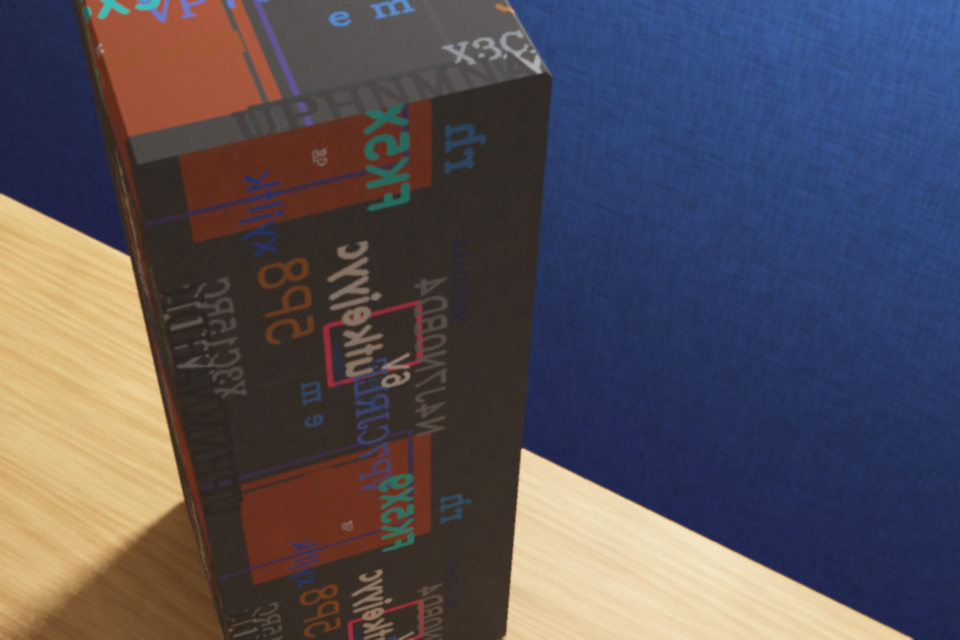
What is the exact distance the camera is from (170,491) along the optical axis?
437mm

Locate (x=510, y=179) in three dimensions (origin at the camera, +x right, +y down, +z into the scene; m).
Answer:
(0.005, -0.025, 0.274)

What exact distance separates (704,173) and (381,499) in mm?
512

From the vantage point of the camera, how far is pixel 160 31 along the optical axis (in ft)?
0.859

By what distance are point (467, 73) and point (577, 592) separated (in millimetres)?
202

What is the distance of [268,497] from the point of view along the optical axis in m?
0.321

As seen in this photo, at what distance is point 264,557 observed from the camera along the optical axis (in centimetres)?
33.8

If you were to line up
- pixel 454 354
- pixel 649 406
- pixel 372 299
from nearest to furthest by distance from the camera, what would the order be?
pixel 372 299
pixel 454 354
pixel 649 406

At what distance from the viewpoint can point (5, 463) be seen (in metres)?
0.442

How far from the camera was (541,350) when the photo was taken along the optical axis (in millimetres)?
1001

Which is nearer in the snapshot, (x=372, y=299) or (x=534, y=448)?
(x=372, y=299)

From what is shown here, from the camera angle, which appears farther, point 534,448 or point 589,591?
point 534,448

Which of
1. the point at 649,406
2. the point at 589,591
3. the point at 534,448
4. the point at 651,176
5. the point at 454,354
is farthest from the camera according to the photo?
the point at 534,448

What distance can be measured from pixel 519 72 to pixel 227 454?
101 millimetres

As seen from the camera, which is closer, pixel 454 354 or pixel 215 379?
pixel 215 379

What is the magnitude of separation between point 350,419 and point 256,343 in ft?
0.117

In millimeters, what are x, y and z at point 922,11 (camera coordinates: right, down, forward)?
(197, -137, 678)

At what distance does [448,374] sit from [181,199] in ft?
0.268

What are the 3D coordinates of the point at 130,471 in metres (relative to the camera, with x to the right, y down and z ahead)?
(-0.101, 0.044, 0.441)

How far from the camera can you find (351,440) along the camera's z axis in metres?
0.317

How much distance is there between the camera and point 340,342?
0.291 m

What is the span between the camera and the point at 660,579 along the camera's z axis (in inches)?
16.66

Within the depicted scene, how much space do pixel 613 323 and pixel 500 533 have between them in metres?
0.582
